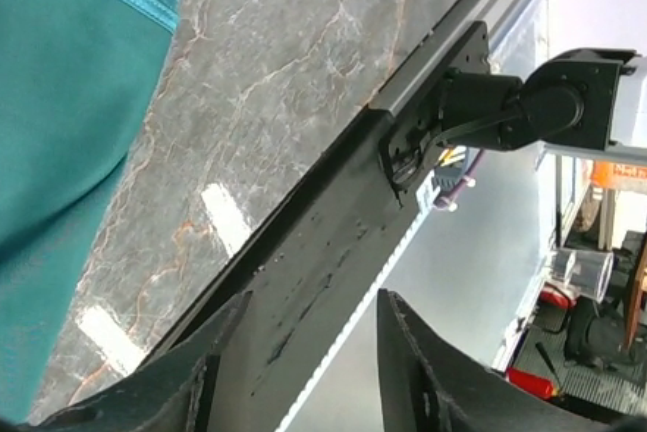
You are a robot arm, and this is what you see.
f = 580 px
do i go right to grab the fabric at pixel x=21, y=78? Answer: No
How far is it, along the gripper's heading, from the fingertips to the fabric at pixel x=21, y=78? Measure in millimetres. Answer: 86
